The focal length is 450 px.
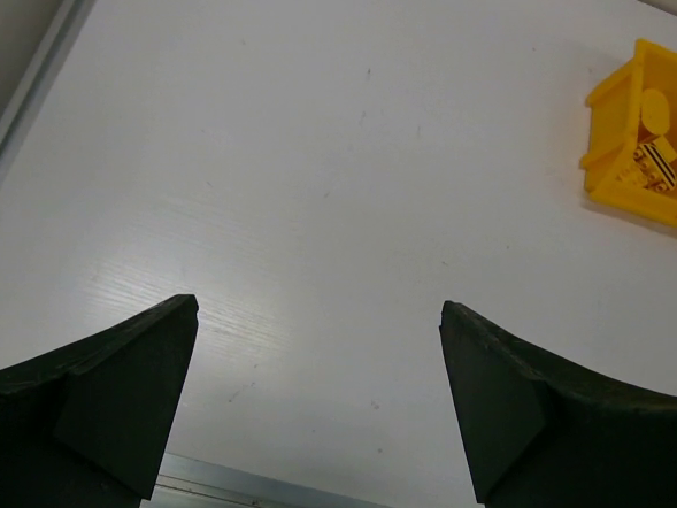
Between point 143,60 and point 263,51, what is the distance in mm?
125

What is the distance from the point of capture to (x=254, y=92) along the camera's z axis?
1.559 feet

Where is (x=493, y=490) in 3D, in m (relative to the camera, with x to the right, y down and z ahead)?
(0.035, 0.053, 0.099)

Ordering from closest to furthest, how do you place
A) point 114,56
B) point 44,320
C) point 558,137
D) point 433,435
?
point 44,320, point 433,435, point 114,56, point 558,137

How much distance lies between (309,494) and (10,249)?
1.123 ft

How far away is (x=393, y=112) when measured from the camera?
1.650 ft

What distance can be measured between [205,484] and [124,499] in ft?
1.06

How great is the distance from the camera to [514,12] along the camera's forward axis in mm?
576

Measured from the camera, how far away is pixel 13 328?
0.38 meters

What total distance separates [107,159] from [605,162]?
52.0cm

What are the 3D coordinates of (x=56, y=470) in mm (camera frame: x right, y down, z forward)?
(-48, 37, 75)

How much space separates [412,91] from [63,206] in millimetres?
379

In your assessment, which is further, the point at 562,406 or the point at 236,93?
the point at 236,93

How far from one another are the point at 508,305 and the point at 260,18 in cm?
41.2

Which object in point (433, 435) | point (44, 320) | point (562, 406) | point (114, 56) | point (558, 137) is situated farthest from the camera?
point (558, 137)

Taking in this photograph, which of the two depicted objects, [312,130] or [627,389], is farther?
[312,130]

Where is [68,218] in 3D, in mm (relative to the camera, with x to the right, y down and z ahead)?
(-248, -32, 408)

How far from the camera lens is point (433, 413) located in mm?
431

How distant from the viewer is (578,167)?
535 mm

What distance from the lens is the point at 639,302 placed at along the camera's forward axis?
1.659 feet

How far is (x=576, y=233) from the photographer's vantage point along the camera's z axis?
1.679 ft

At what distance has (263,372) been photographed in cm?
40.9

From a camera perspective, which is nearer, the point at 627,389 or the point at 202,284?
the point at 627,389
